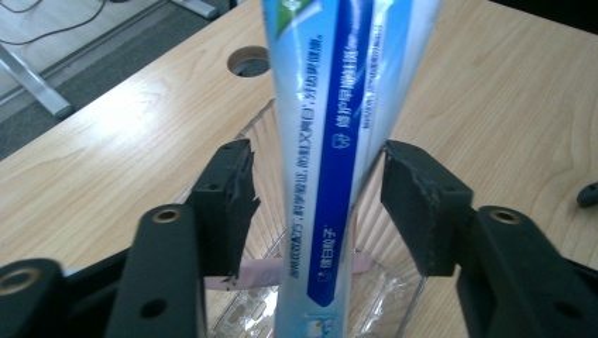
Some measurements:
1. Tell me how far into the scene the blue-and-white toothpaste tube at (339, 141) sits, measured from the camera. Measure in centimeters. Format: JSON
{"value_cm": 8.3}
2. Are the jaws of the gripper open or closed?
Partly open
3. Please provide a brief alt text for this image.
Blue-and-white tube between black gripper fingers
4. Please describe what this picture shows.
A blue-and-white tube with Chinese writing is seen between two black gripper fingers, above a clear container with a pink object in it on a light wooden table.
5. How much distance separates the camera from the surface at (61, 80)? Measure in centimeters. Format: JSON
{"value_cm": 120.7}
